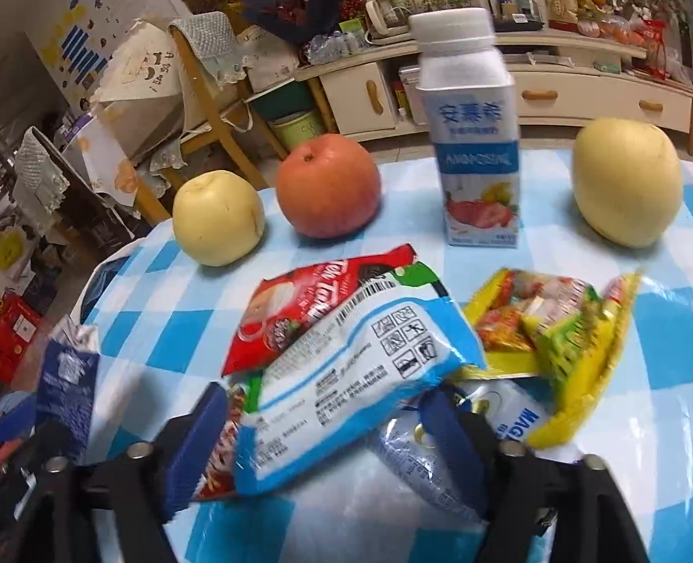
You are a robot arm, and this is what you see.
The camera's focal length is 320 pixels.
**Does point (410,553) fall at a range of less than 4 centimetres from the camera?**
nope

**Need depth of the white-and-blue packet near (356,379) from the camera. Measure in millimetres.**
~106 millimetres

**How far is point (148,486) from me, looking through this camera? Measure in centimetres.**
~5.3 centimetres

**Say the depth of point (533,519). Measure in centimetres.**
~4.3 centimetres

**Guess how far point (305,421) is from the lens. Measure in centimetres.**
~10.6 centimetres

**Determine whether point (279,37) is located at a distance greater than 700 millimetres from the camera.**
yep

